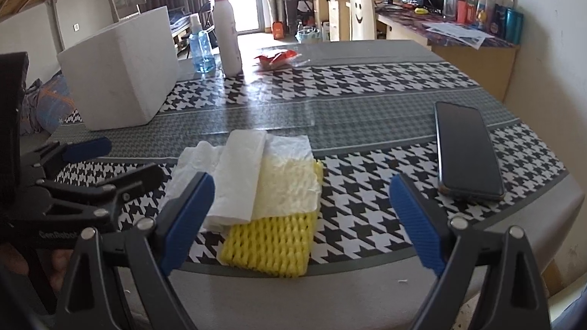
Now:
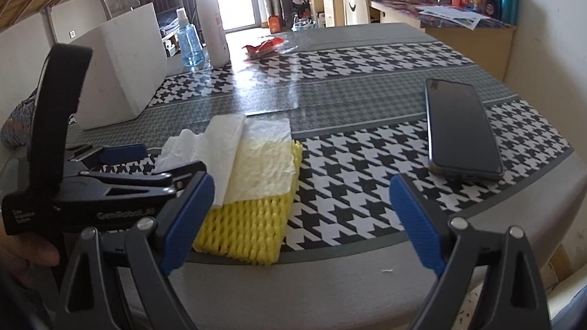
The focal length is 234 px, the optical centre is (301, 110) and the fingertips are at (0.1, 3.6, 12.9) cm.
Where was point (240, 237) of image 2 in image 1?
[268, 251]
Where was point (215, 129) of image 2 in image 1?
[236, 143]
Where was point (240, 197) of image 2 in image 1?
[267, 213]
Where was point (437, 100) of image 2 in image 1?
[446, 123]
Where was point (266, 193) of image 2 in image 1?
[292, 210]
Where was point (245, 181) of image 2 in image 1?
[271, 198]
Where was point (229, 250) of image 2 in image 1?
[258, 264]
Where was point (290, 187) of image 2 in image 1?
[316, 206]
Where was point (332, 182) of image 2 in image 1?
[351, 200]
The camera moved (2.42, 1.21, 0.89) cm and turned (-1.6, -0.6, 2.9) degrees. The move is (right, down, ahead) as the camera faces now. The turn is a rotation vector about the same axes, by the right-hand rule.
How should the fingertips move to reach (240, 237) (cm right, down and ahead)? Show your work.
Match in image 1: (268, 251)
Lens distortion: too large to triangulate
Depth ≈ 13.2 cm
Right of the camera ≈ -4.0 cm
Down from the camera ≈ 8.2 cm
Offset = (right, down, depth) - fingertips = (-4.0, 8.2, 13.2) - (0.1, 3.6, 12.9) = (-4.1, 4.6, 0.3) cm
Between the fingers? no
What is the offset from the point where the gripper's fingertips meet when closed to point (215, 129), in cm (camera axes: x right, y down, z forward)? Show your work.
Match in image 1: (236, 143)
Lens distortion: too large to triangulate
Depth ≈ 22.0 cm
Right of the camera ≈ -8.6 cm
Down from the camera ≈ 1.9 cm
Offset = (right, down, depth) - fingertips = (-8.6, 1.9, 22.0) - (0.1, 3.6, 12.9) = (-8.7, -1.7, 9.1) cm
Between the fingers? no
